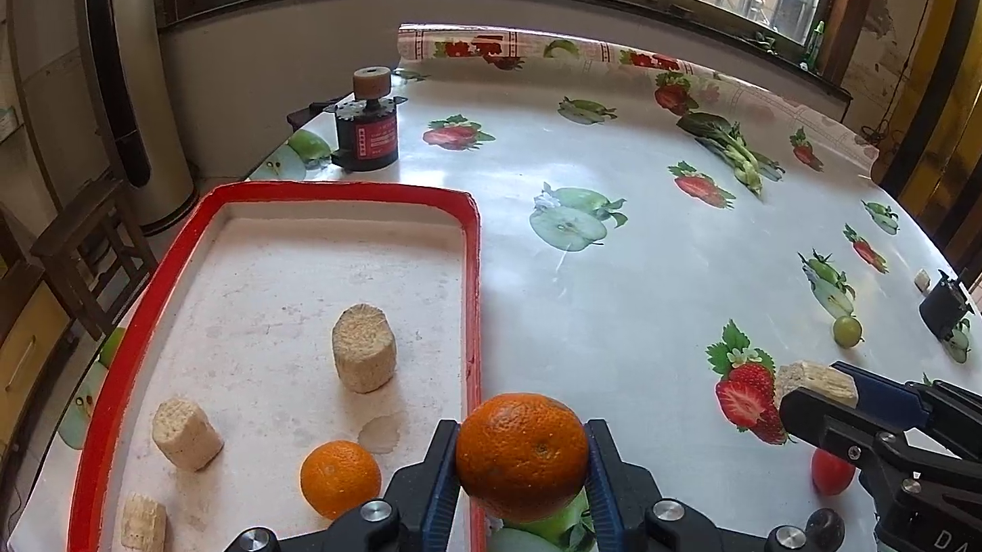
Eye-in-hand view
* **the shallow red-rimmed tray at pixel 257,251 distance from viewpoint:** 248 mm
* **the orange at pixel 520,449 distance from viewpoint:** 98 mm
* **the small green fruit at pixel 847,330 distance from viewpoint:** 269 mm
